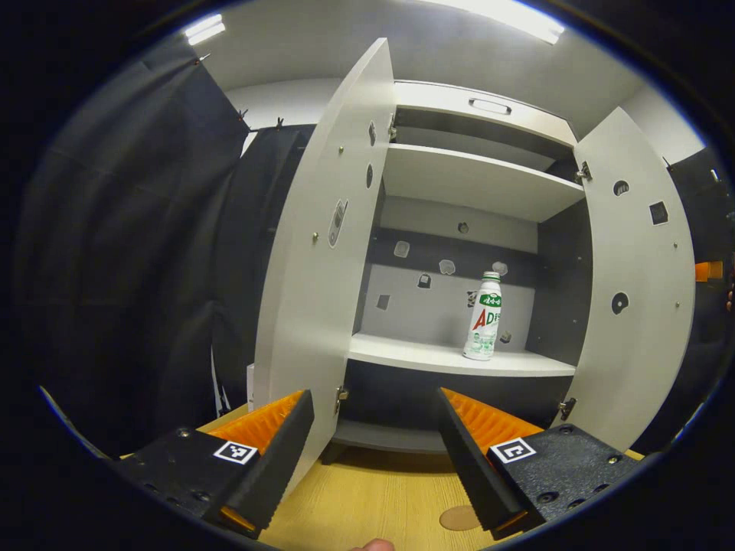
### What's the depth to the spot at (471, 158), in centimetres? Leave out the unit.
42

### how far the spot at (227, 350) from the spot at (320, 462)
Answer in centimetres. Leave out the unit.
67

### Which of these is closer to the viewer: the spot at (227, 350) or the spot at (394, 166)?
spot at (394, 166)

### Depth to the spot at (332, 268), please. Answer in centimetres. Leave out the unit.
25

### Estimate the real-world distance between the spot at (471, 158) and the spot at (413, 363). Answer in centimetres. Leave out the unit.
46

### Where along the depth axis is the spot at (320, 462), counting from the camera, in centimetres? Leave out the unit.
37

